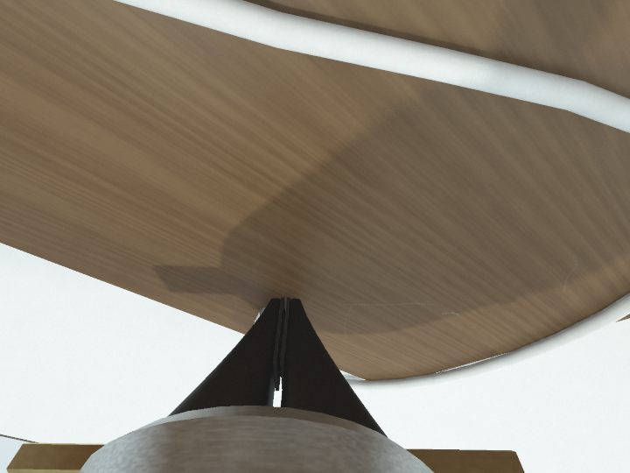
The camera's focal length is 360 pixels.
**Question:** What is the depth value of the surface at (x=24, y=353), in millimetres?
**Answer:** Approx. 168 millimetres.

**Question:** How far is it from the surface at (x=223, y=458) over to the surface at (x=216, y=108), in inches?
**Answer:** Approx. 2.3 inches.

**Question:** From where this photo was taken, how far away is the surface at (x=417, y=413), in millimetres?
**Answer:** Approx. 222 millimetres.

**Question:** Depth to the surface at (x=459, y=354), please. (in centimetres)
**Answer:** Approx. 14.8 centimetres.

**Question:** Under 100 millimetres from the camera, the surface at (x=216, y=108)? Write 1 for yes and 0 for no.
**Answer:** 1

